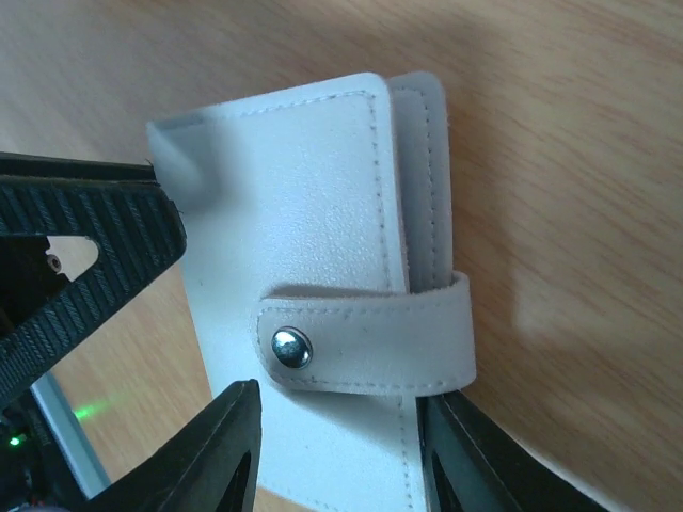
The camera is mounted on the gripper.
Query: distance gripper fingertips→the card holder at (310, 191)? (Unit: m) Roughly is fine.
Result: 0.05m.
